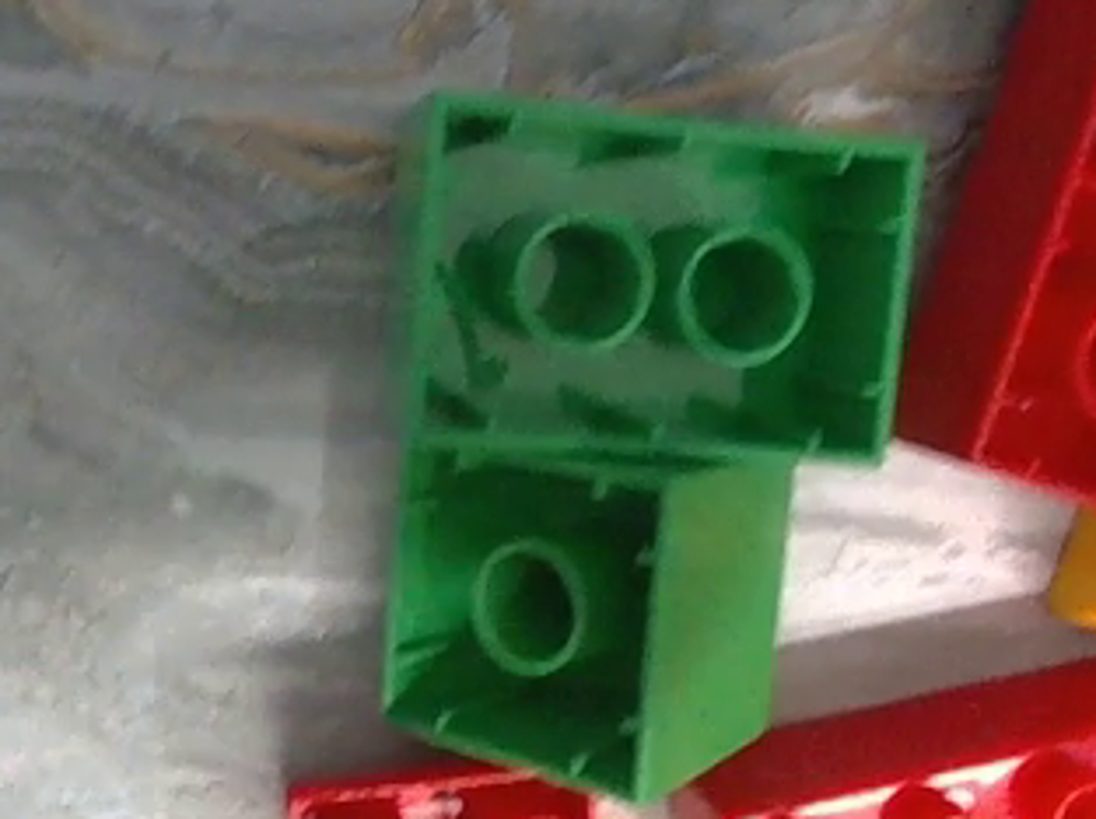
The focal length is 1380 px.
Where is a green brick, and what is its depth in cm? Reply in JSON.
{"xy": [579, 607], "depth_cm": 13.1}
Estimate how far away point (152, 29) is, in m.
0.137
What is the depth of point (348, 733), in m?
0.153
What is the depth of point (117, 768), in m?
0.148
